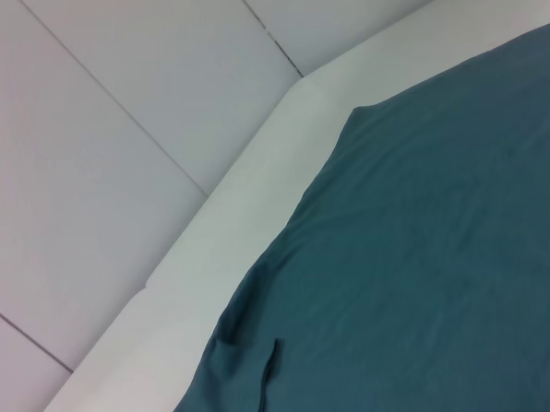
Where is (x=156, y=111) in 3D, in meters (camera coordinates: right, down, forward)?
(-0.214, -0.170, 1.015)

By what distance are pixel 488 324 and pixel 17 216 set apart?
71.7cm

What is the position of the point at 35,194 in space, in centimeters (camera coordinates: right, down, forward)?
(-36.5, -1.8, 86.3)

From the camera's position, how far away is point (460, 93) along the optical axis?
2.019 feet

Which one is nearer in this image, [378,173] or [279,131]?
[378,173]

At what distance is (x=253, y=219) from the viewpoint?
787 millimetres

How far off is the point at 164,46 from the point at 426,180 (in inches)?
26.66

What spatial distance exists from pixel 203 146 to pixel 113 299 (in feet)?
1.091

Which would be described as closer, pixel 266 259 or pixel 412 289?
pixel 412 289

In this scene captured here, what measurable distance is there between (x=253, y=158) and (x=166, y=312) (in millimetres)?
365

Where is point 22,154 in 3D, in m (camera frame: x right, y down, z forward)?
(-0.383, -0.078, 0.859)

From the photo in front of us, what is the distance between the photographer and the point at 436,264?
428mm

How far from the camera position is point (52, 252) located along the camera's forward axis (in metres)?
0.866

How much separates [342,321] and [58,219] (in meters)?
0.582

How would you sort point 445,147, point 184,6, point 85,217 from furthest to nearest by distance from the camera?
1. point 184,6
2. point 85,217
3. point 445,147

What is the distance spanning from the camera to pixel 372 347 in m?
0.406

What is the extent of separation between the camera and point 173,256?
915 millimetres

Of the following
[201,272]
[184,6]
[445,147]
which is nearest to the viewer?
[445,147]

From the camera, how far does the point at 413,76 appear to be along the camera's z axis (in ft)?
2.494

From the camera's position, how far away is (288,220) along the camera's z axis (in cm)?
69.7

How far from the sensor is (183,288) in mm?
779

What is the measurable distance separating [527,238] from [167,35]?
2.749 feet

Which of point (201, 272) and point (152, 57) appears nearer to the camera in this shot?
point (201, 272)
